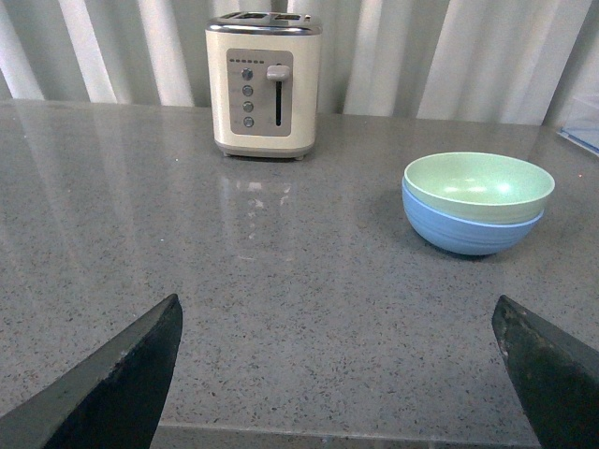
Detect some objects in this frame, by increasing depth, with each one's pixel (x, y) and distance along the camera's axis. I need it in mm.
blue bowl: [453, 234], 338 mm
light green bowl: [487, 188], 417 mm
cream toaster: [264, 66], 469 mm

